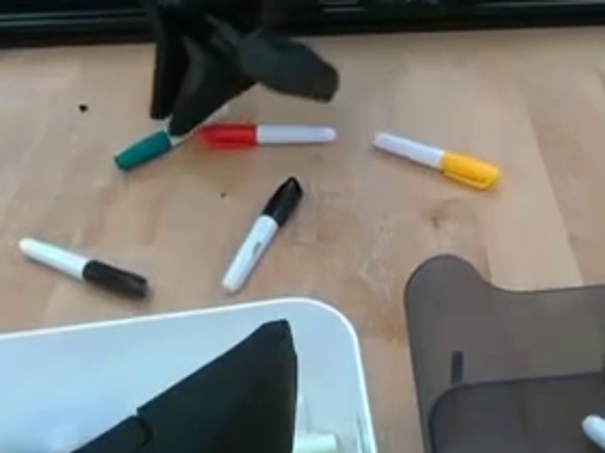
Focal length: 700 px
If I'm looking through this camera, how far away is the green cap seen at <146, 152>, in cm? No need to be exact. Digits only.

46

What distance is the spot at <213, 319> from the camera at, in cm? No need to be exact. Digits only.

26

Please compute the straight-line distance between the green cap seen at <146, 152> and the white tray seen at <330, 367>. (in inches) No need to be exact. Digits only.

10

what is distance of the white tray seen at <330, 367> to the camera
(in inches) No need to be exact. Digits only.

11

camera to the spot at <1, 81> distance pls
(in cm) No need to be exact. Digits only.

55

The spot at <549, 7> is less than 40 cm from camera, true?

nope

